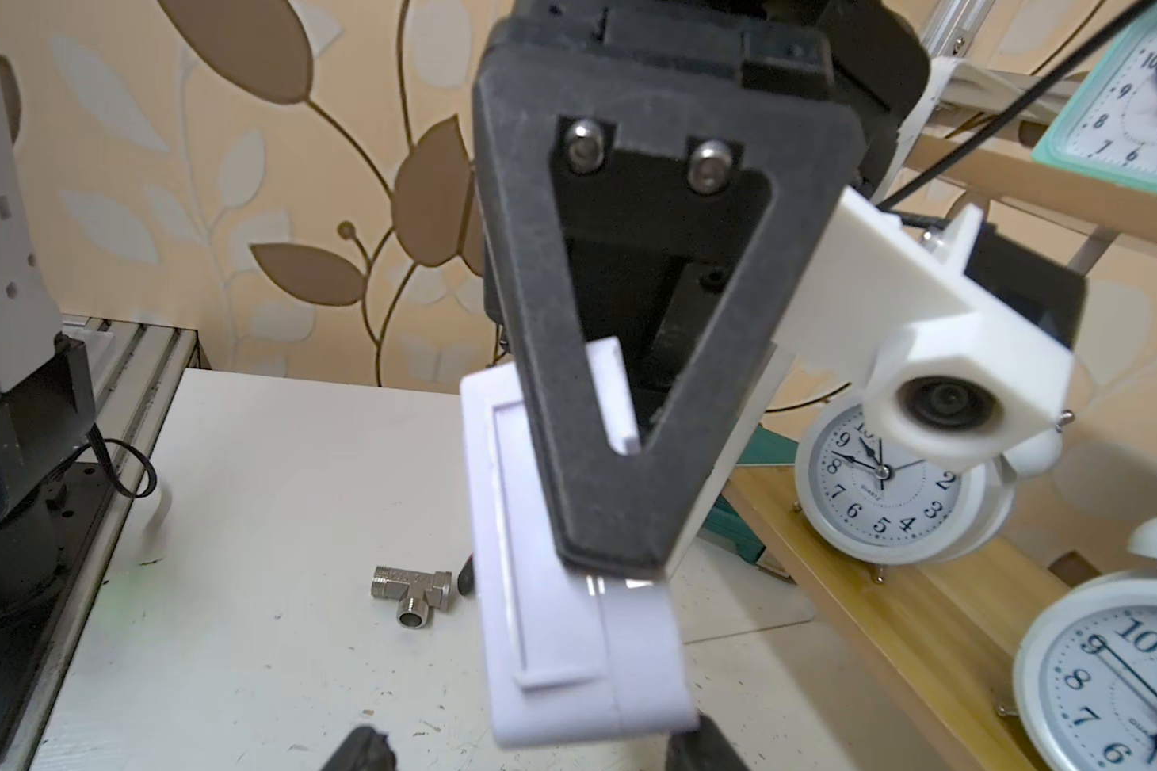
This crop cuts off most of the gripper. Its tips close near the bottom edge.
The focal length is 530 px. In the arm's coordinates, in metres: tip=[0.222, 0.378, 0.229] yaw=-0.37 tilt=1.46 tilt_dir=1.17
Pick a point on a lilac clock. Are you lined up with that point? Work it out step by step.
Lilac clock: pixel (563, 646)
Where the gripper would land, going straight down: (526, 756)
Gap right in the picture ~ -0.003 m
Gap up in the picture ~ -0.003 m
Picture right, in the arm's axes = (cos(yaw), sin(yaw)) = (cos(-0.37), sin(-0.37)) = (0.932, -0.362)
Picture up, in the arm's axes = (-sin(yaw), cos(yaw)) = (0.362, 0.932)
Move = gap right * picture right + gap up * picture up = -0.003 * (0.932, -0.362) + (-0.003) * (0.362, 0.932) = (-0.004, -0.002) m
Target = tip + move = (0.222, 0.378) + (-0.004, -0.002) = (0.218, 0.376) m
Distance to move = sqrt((-0.004)**2 + (-0.002)**2) = 0.004 m
Lined up (within 0.02 m)? 0.004 < 0.02, so yes
